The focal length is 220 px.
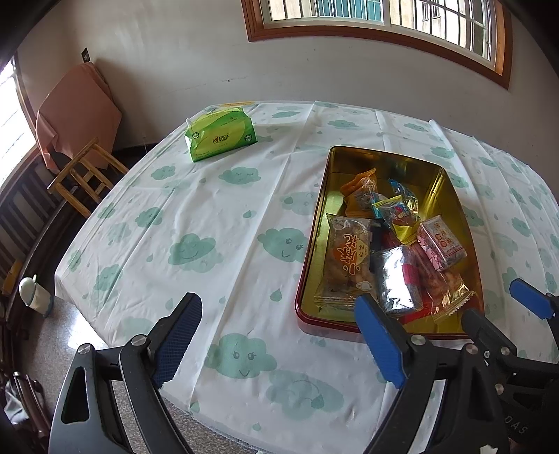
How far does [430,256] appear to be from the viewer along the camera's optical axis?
16.8 cm

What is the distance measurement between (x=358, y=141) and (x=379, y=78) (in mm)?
894

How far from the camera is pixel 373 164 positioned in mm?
279

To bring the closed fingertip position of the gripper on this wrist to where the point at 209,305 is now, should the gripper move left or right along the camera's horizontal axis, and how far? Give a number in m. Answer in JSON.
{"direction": "left", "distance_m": 0.072}

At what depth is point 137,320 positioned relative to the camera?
0.674ft

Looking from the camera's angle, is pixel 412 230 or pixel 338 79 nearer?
pixel 412 230

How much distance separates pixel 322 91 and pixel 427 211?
1.097m

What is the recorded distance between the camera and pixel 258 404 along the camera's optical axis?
5.82 inches

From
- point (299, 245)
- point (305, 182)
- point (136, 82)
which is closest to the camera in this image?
point (299, 245)

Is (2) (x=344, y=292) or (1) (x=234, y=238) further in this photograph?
(1) (x=234, y=238)

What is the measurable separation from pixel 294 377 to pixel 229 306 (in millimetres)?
97

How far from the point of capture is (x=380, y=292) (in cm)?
17.7

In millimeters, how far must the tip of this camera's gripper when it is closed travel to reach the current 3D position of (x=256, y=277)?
100

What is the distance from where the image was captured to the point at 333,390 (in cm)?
14.9

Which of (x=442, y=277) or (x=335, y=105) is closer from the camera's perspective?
(x=442, y=277)

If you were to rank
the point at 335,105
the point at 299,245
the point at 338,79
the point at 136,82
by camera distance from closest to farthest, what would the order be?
the point at 299,245
the point at 335,105
the point at 338,79
the point at 136,82

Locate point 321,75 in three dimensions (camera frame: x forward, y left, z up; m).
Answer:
(0.932, -0.244, 0.897)

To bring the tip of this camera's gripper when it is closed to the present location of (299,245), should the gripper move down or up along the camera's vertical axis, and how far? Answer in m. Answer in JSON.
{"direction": "up", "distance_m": 0.026}

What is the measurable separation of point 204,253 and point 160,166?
0.296m

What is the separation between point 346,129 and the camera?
0.406m

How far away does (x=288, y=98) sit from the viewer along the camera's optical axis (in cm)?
110.6

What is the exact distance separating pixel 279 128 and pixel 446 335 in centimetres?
46.4

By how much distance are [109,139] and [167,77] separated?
2.842 feet

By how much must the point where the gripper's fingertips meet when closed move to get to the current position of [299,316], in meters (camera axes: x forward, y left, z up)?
(0.021, -0.016, -0.024)

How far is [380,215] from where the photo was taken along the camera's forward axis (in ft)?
0.677

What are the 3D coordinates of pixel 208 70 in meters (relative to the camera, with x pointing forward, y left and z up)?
(1.053, 0.464, 1.111)

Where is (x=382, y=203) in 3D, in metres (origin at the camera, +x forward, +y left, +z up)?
(0.209, -0.112, 0.036)
